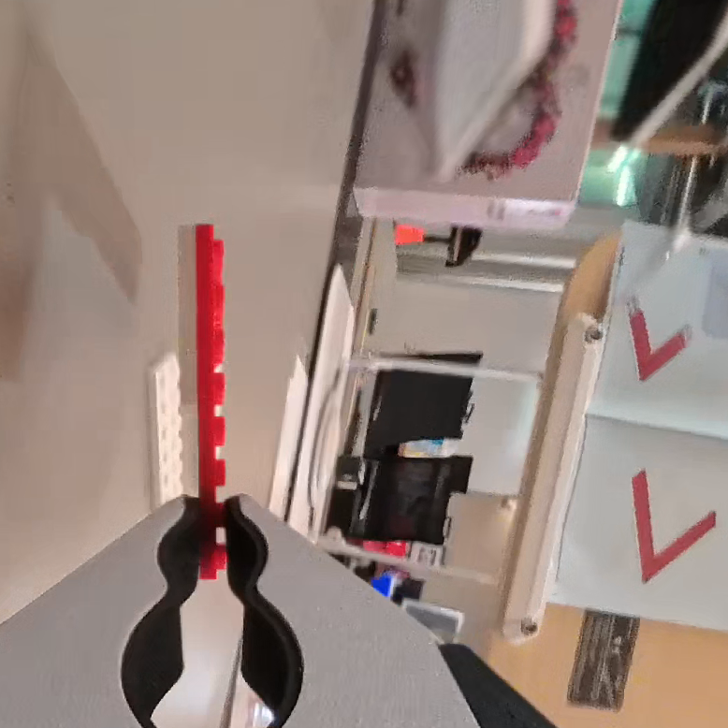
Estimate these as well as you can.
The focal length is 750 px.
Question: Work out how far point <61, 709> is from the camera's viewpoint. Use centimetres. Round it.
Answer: roughly 7 cm

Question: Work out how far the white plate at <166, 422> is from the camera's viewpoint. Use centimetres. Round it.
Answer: roughly 23 cm

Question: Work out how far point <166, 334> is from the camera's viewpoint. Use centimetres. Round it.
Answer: roughly 23 cm

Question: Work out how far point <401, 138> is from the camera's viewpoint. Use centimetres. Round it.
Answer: roughly 56 cm

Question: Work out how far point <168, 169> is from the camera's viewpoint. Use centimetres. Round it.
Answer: roughly 22 cm

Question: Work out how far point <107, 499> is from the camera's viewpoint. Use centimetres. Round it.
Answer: roughly 19 cm

